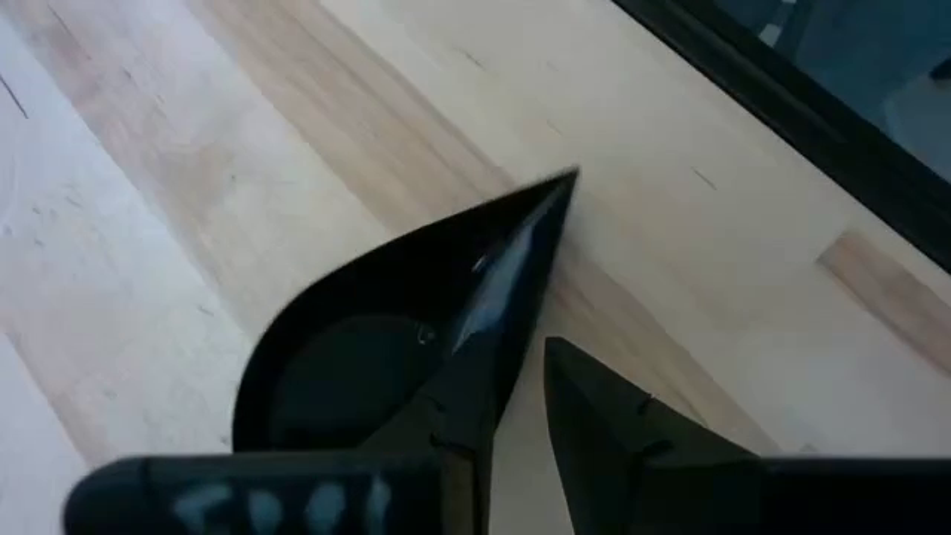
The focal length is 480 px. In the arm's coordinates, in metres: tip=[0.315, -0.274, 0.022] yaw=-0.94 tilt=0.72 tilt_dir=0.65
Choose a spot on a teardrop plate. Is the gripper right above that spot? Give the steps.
Teardrop plate: at (401, 335)
Going straight down, the gripper lands at: (523, 355)
Offset right in the image: about -0.028 m
Offset up in the image: about 0.006 m
Image right, in the arm's axes = (cos(yaw), sin(yaw)) = (cos(-0.94), sin(-0.94)) = (0.590, -0.808)
Image up, in the arm's axes = (-sin(yaw), cos(yaw)) = (0.808, 0.590)
Move = offset right * image right + offset up * image up = -0.028 * (0.590, -0.808) + 0.006 * (0.808, 0.590) = (-0.012, 0.026) m
New position = tip + move = (0.315, -0.274) + (-0.012, 0.026) = (0.303, -0.248) m
Length of the move = sqrt((-0.012)^2 + 0.026^2) = 0.029 m
Lined up (within 0.02 m)? 0.029 >= 0.02, so no
